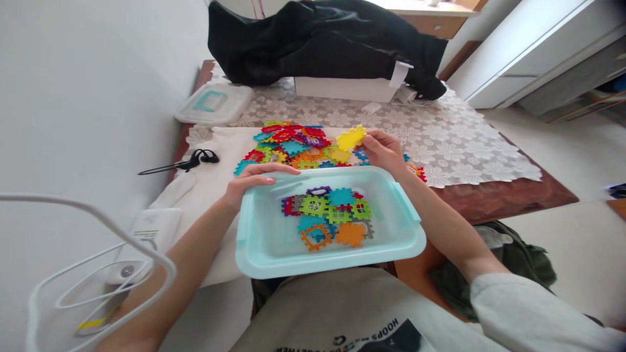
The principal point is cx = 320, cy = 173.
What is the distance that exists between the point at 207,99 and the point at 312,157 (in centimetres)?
44.0

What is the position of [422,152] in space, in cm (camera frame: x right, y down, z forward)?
(30.3, -8.2, 46.0)

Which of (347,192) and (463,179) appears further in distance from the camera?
(463,179)

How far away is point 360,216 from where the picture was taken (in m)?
0.31

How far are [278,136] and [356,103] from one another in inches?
14.23

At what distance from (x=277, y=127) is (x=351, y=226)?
1.192ft

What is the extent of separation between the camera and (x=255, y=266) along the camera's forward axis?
0.18 meters

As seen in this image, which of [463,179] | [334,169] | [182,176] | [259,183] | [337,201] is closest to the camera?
[259,183]

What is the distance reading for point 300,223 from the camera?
0.31m

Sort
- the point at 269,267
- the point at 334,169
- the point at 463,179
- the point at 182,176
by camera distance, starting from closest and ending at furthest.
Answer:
the point at 269,267, the point at 334,169, the point at 182,176, the point at 463,179

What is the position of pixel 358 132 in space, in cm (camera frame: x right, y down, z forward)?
(6.0, -8.6, 24.8)

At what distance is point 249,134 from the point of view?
0.42 m

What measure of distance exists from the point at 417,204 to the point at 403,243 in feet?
0.41

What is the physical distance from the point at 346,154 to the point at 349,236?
261 mm

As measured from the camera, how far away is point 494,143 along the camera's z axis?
509 mm

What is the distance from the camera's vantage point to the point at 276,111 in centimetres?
50.0

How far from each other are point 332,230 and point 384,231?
0.325 feet

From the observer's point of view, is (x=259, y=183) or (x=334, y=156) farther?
(x=334, y=156)

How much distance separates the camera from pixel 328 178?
29.5cm

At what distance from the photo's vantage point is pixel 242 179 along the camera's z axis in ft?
0.74

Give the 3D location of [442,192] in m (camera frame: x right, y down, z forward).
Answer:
(0.310, 0.066, 0.396)

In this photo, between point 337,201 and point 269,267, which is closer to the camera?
point 269,267

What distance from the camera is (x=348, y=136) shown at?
249 millimetres
